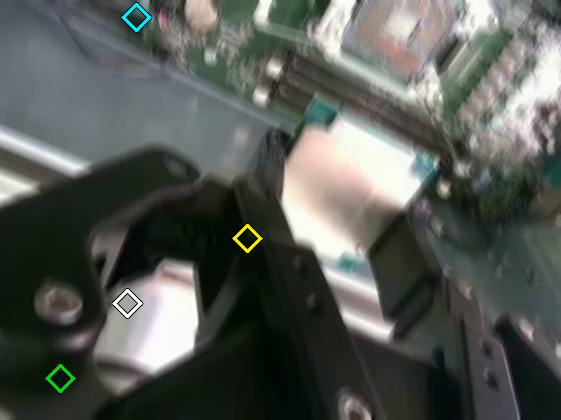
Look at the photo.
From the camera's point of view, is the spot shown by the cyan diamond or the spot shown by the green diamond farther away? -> the spot shown by the cyan diamond
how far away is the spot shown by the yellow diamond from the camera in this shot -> approximately 4 in
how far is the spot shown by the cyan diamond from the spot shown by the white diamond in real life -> approximately 10 in
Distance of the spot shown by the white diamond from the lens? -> approximately 16 in
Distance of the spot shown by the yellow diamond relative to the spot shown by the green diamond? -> approximately 2 in
